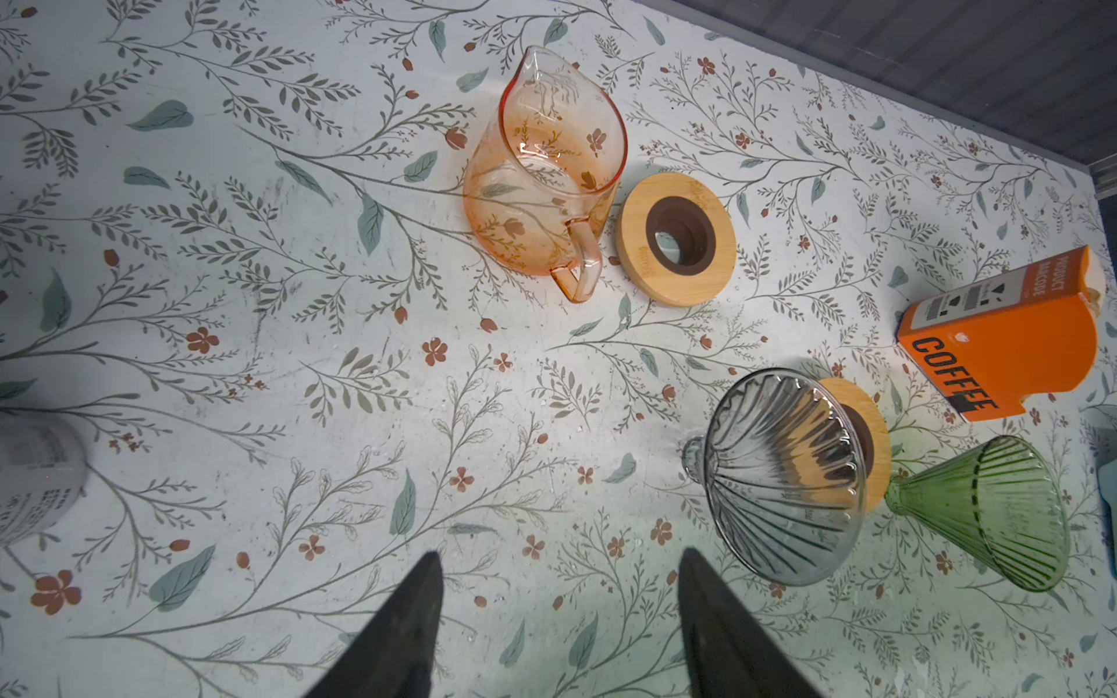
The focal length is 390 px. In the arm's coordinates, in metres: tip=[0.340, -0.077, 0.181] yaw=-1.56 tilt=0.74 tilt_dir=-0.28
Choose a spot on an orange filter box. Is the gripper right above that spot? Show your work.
Orange filter box: at (996, 338)
Where the gripper would land: (486, 498)
Gap right in the image ≈ 0.403 m
Gap up in the image ≈ 0.110 m
Image right, in the arm's axes = (cos(yaw), sin(yaw)) = (cos(-1.56), sin(-1.56)) = (0.011, -1.000)
Image up, in the arm's axes = (-sin(yaw), cos(yaw)) = (1.000, 0.011)
Move = gap right × image right + gap up × image up = 0.403 × (0.011, -1.000) + 0.110 × (1.000, 0.011) = (0.114, -0.402) m
New position = tip + move = (0.340, -0.077) + (0.114, -0.402) = (0.454, -0.479) m
Length of the move = √(0.114² + (-0.402)²) = 0.418 m
Lined up (within 0.02 m)? 0.418 ≥ 0.02, so no
